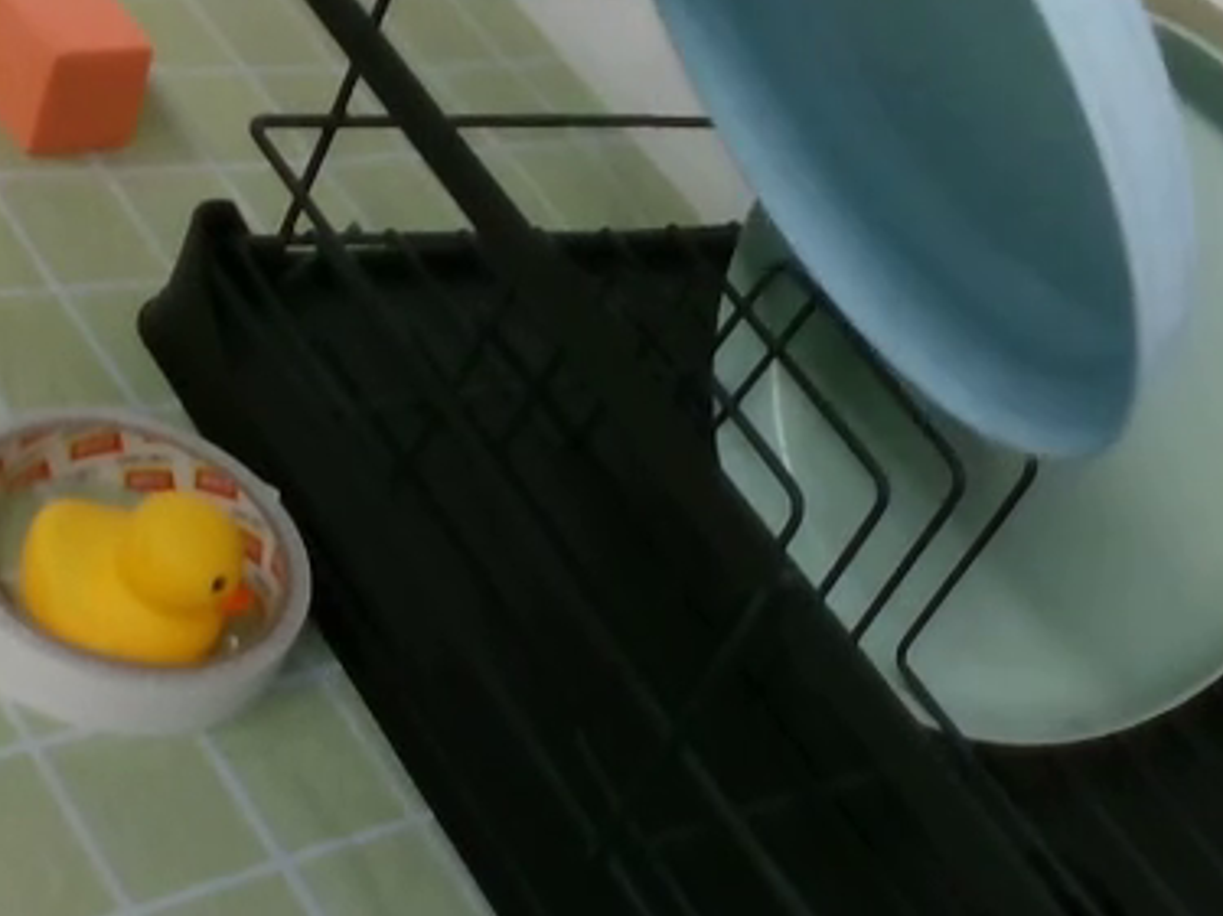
Suppose someone pokes the yellow rubber duck so it slides right in the picture; does it go away from the centre or toward the centre of the frame?
Toward the centre.

If I pad the canvas so the yellow rubber duck ends up centred, which side needs the extra padding, right or left?
Left.

